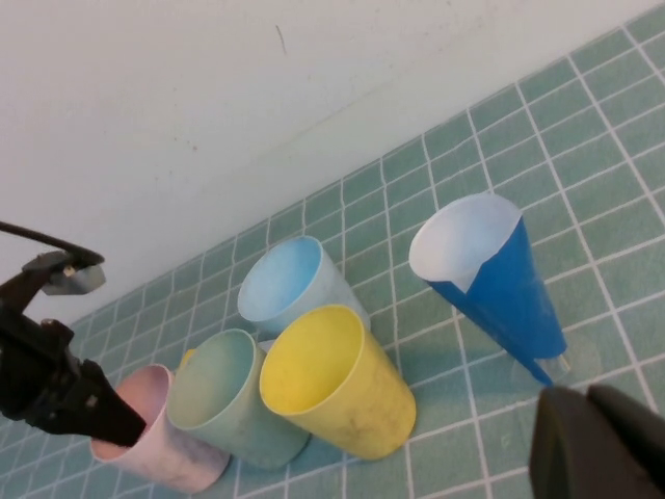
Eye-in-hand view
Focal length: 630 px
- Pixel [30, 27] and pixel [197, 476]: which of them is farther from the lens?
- pixel [30, 27]
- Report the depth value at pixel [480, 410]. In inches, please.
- roughly 14.5in
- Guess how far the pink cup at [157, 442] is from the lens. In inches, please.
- roughly 16.5in
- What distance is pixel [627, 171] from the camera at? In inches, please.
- roughly 16.4in
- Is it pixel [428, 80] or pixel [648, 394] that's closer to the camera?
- pixel [648, 394]
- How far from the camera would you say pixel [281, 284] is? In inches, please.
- roughly 18.9in
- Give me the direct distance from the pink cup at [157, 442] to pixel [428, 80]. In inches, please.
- roughly 14.6in
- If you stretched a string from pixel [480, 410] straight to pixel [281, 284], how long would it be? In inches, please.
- roughly 7.1in
